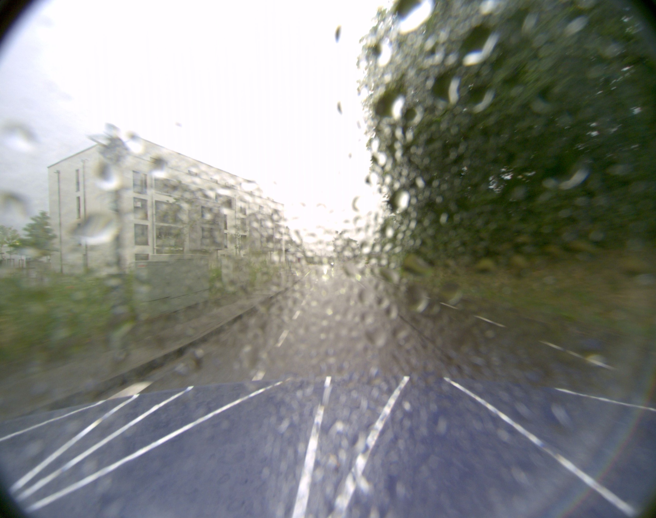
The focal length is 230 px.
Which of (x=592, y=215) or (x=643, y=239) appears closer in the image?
(x=643, y=239)

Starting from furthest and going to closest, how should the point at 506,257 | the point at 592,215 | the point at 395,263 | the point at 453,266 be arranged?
the point at 395,263 > the point at 453,266 > the point at 506,257 > the point at 592,215

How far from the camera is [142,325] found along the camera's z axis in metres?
5.30

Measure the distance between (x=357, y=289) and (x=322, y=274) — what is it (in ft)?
46.2

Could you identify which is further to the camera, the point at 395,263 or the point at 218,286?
the point at 395,263

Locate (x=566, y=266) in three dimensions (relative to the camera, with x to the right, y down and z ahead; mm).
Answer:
(7899, 175, 7672)

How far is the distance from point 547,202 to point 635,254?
2400 mm

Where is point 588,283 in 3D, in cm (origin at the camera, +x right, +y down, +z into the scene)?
(720, 62, 641)

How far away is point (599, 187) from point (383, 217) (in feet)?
236

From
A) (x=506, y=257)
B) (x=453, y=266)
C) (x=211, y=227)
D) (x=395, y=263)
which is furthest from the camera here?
(x=211, y=227)

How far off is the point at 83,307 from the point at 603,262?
13388 mm

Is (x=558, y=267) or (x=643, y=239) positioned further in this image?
(x=558, y=267)

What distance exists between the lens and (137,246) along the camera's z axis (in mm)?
25643

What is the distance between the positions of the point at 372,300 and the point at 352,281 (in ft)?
24.4

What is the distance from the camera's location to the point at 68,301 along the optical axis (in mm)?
4846

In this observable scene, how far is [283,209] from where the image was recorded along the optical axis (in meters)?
49.3

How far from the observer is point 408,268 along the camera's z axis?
2110cm

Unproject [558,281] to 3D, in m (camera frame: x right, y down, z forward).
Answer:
(7.11, 0.62, 7.14)

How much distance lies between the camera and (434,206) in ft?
52.5

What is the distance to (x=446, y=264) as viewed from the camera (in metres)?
15.5

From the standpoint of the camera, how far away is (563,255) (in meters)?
8.26

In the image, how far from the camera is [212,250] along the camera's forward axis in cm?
3403

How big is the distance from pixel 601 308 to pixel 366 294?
7123mm
